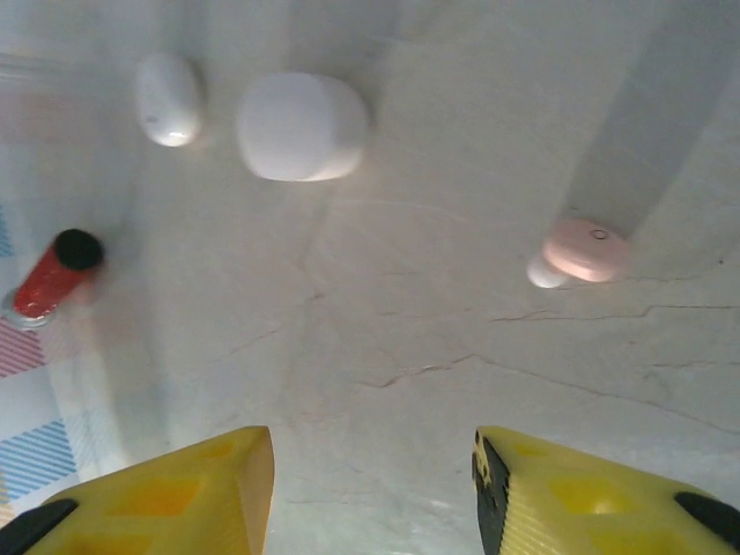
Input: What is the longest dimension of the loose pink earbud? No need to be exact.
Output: Roughly 1 inch.
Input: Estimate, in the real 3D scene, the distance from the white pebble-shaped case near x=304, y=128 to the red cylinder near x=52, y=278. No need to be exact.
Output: The distance is about 14 inches.
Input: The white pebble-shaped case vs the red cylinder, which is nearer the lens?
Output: The white pebble-shaped case is in front.
